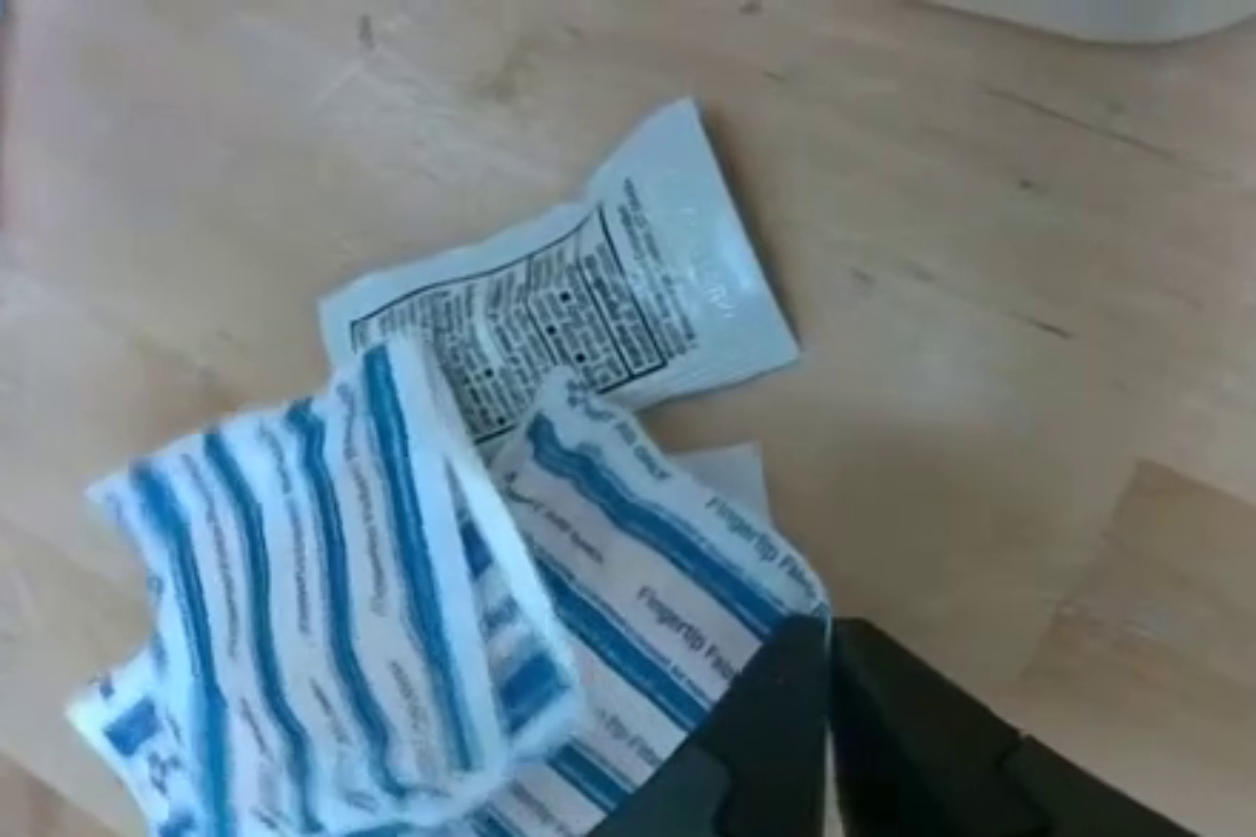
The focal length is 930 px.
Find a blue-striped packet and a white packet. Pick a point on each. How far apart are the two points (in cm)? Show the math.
Blue-striped packet: at (295, 515), depth ≈ 12.5 cm
White packet: at (612, 289), depth ≈ 11.3 cm
Gap in the image plane ≈ 5.3 cm
Depth gap = 12.5 - 11.3 = 1.2 cm
Distance = √(gap in the image plane² + depth gap²) = √(5.3² + 1.2²) = 5.4 cm
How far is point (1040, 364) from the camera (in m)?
0.102
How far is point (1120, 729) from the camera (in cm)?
10.7
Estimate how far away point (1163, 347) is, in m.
0.098
